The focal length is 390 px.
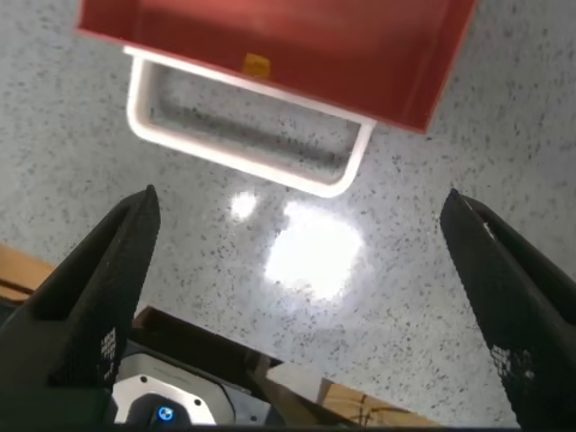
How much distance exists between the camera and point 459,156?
0.851 feet

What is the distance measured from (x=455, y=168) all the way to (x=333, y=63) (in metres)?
0.11

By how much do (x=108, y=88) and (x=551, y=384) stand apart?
29.9 cm

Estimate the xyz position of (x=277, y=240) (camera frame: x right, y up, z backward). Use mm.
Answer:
(-8, -19, -293)

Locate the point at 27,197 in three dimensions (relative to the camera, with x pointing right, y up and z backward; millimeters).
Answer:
(-218, 15, -313)

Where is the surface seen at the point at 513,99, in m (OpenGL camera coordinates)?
(0.138, 0.072, -0.246)

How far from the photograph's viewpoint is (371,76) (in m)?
0.25

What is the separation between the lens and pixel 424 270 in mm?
284

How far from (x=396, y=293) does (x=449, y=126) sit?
0.12m

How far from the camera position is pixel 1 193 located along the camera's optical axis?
0.32 m

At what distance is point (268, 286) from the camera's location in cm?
30.5

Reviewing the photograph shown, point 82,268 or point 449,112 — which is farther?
point 449,112

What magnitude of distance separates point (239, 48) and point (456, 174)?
16.6 centimetres

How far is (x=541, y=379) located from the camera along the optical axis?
79 mm

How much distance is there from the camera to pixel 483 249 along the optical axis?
0.10m

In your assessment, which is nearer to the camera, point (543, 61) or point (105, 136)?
point (543, 61)

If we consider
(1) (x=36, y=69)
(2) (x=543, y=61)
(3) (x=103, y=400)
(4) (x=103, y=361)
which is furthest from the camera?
(1) (x=36, y=69)

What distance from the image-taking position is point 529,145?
0.25 meters

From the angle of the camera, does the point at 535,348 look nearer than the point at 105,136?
Yes

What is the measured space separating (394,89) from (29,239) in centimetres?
31.6

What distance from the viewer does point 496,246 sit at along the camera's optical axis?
96mm

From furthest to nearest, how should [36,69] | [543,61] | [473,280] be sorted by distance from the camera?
1. [36,69]
2. [543,61]
3. [473,280]

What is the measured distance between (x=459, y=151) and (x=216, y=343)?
332 millimetres
